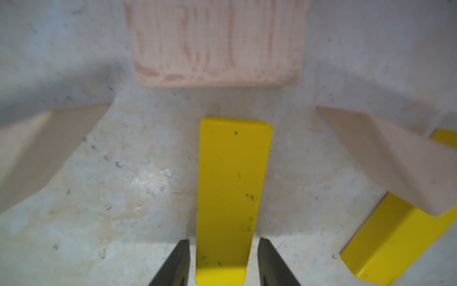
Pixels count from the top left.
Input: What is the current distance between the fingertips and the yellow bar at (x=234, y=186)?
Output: It's 43 mm.
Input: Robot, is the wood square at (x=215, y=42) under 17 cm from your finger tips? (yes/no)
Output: yes
